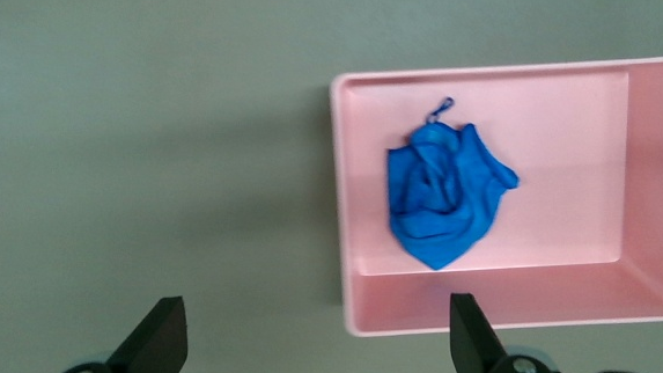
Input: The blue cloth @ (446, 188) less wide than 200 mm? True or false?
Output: True.
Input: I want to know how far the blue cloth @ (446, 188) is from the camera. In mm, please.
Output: 457 mm.
